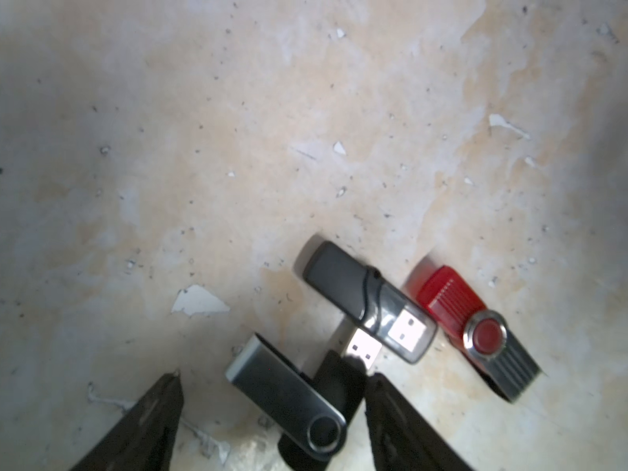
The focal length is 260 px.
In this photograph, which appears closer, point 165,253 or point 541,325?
point 165,253

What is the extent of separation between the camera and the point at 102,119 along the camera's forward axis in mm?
87

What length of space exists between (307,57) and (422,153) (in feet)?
0.193

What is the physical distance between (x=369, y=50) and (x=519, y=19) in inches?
2.79

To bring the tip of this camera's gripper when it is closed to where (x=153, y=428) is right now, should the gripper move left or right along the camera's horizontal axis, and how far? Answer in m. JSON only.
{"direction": "left", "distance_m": 0.032}

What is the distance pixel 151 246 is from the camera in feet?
0.292

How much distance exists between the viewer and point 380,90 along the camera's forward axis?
112 millimetres

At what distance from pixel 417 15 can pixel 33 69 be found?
150 millimetres

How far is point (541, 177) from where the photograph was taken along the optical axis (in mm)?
128

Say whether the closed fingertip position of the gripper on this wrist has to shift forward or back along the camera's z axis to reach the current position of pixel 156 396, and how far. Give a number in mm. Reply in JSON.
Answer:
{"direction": "back", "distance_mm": 20}

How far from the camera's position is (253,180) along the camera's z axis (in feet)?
0.324

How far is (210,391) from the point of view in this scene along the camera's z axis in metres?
0.092

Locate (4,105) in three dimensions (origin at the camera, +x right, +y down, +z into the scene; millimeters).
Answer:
(-109, -43, 79)

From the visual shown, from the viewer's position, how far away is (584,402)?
128mm

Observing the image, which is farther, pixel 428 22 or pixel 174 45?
pixel 428 22

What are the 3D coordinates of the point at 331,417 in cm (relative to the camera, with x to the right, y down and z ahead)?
(0.5, 5.7, 9.0)

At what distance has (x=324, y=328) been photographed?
102mm

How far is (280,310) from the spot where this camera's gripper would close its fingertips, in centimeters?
2.4

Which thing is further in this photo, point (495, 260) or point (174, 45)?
point (495, 260)

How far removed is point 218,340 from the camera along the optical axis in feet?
0.306

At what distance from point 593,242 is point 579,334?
0.125 ft

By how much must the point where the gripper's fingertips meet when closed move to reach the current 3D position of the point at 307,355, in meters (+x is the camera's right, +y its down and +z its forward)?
(0.010, -0.008, 0.006)

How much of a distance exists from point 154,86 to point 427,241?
0.120 metres

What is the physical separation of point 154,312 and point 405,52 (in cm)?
13.8

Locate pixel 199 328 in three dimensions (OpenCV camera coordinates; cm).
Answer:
(-4.2, 3.2, 9.2)
